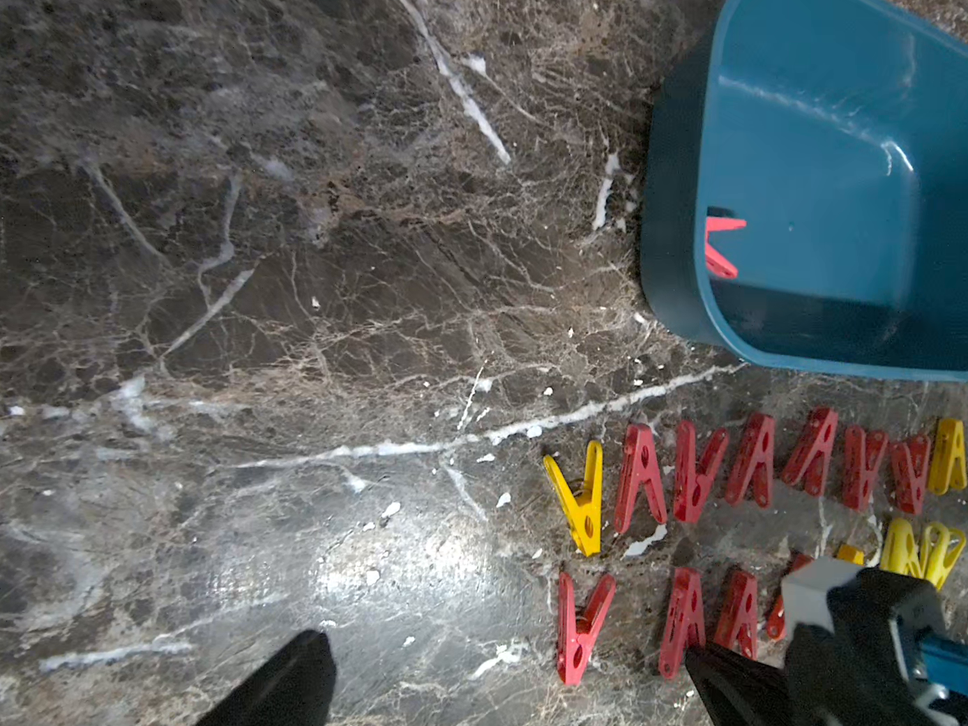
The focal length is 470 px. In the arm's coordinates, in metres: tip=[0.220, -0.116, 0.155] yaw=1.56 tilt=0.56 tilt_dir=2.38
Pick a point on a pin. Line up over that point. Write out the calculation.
Pin: at (581, 511)
Going straight down, the gripper lands at: (435, 474)
Offset right in the image: about 0.073 m
Offset up in the image: about -0.023 m
Image right, in the arm's axes = (cos(yaw), sin(yaw)) = (cos(1.56), sin(1.56)) = (0.011, 1.000)
Image up, in the arm's axes = (-sin(yaw), cos(yaw)) = (-1.000, 0.011)
Move = offset right * image right + offset up * image up = 0.073 * (0.011, 1.000) + (-0.023) * (-1.000, 0.011) = (0.024, 0.073) m
New position = tip + move = (0.220, -0.116) + (0.024, 0.073) = (0.244, -0.043) m
Distance to move = sqrt(0.024^2 + 0.073^2) = 0.077 m
Lined up before moving (within 0.02 m)? 0.077 >= 0.02, so no
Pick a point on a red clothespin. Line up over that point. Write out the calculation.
Red clothespin: at (577, 630)
Going straight down, the gripper lands at: (435, 474)
Offset right in the image: about 0.073 m
Offset up in the image: about -0.086 m
Image right, in the arm's axes = (cos(yaw), sin(yaw)) = (cos(1.56), sin(1.56)) = (0.011, 1.000)
Image up, in the arm's axes = (-sin(yaw), cos(yaw)) = (-1.000, 0.011)
Move = offset right * image right + offset up * image up = 0.073 * (0.011, 1.000) + (-0.086) * (-1.000, 0.011) = (0.087, 0.072) m
New position = tip + move = (0.220, -0.116) + (0.087, 0.072) = (0.307, -0.044) m
Distance to move = sqrt(0.087^2 + 0.072^2) = 0.113 m
Lined up before moving (within 0.02 m)? 0.113 >= 0.02, so no
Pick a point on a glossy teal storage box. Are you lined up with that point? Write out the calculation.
Glossy teal storage box: at (837, 127)
Going straight down, the gripper lands at: (435, 474)
Offset right in the image: about 0.255 m
Offset up in the image: about 0.188 m
Image right, in the arm's axes = (cos(yaw), sin(yaw)) = (cos(1.56), sin(1.56)) = (0.011, 1.000)
Image up, in the arm's axes = (-sin(yaw), cos(yaw)) = (-1.000, 0.011)
Move = offset right * image right + offset up * image up = 0.255 * (0.011, 1.000) + 0.188 * (-1.000, 0.011) = (-0.185, 0.257) m
New position = tip + move = (0.220, -0.116) + (-0.185, 0.257) = (0.035, 0.141) m
Distance to move = sqrt((-0.185)^2 + 0.257^2) = 0.317 m
Lined up (within 0.02 m)? 0.317 >= 0.02, so no
